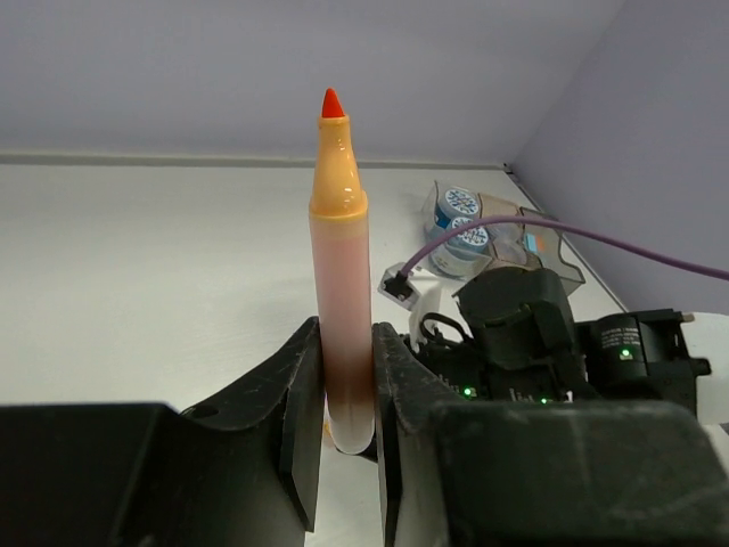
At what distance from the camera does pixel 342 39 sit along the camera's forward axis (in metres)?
0.63

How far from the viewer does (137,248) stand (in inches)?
20.35

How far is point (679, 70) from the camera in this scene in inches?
28.66

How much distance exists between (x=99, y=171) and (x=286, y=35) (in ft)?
1.00

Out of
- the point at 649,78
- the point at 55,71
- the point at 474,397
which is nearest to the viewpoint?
the point at 474,397

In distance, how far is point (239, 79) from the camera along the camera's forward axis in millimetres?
618

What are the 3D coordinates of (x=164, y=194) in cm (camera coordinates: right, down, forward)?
(-26.9, -11.3, 58.6)

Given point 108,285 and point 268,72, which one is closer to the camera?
point 108,285

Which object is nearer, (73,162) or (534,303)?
(534,303)

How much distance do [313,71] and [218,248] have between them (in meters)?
0.31

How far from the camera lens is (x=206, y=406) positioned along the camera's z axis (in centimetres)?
7.7

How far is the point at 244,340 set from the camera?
490 millimetres

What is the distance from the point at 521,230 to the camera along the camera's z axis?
744 millimetres

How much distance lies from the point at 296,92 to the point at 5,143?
38.4 centimetres

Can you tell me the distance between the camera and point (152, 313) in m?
0.47

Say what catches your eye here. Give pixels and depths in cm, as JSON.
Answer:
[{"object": "orange marker", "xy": [342, 285], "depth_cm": 10.8}]

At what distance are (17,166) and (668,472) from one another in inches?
27.09

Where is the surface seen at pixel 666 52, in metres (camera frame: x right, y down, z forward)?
(0.502, -0.381, 0.740)
